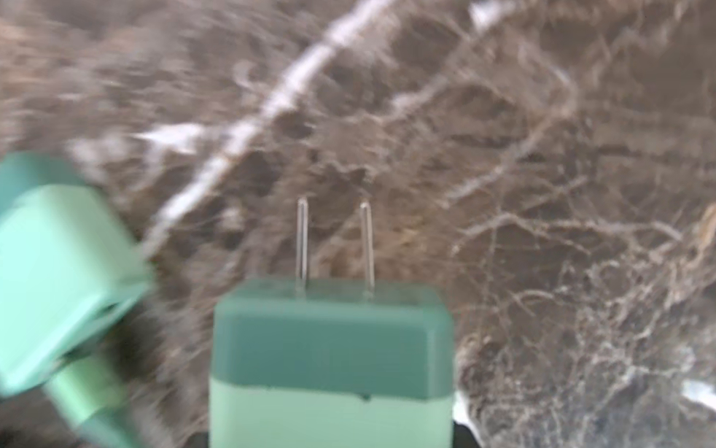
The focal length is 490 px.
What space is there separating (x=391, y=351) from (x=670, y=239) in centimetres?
9.1

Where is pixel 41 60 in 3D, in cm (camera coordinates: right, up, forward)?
(-10.2, 5.0, 14.8)

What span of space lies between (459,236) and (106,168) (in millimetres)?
106

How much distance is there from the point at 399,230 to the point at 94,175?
0.094m

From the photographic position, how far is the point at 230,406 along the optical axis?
0.078 meters

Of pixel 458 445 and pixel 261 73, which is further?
pixel 261 73

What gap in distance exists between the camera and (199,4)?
143 millimetres

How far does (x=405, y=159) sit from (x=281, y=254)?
0.140ft

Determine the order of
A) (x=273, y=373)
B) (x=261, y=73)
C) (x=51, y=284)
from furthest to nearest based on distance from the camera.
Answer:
1. (x=261, y=73)
2. (x=51, y=284)
3. (x=273, y=373)

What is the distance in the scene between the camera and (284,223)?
14.0cm

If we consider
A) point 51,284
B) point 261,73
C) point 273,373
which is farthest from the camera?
point 261,73

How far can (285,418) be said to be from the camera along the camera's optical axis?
78 millimetres

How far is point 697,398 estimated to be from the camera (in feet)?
0.422

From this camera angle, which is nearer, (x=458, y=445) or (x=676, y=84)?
(x=458, y=445)

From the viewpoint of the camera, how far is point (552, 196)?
0.434 ft

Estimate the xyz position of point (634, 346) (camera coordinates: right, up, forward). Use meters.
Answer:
(0.069, -0.028, 0.130)

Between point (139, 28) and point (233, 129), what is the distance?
44 mm

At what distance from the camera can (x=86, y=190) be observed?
0.134 m

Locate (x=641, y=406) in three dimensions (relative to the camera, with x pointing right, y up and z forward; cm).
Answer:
(6.9, -4.1, 13.0)

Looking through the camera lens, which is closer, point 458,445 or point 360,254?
point 458,445

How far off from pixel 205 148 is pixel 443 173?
0.228 ft

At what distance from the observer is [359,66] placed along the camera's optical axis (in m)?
0.138

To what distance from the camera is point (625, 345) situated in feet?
0.428
